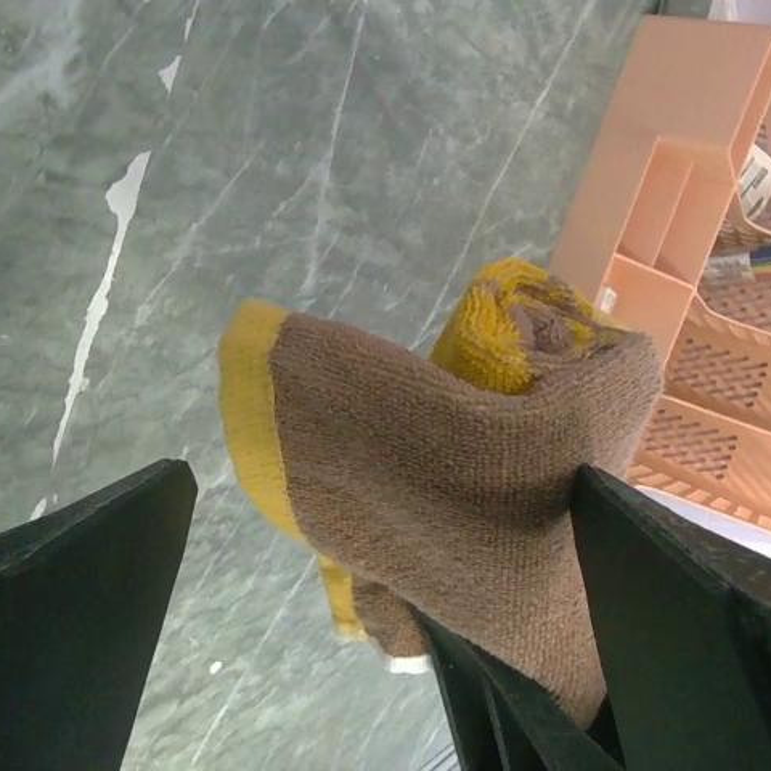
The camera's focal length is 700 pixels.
Question: How far apart are the jaw tips and the brown towel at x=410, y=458? Use cm. Round it.
Answer: 1

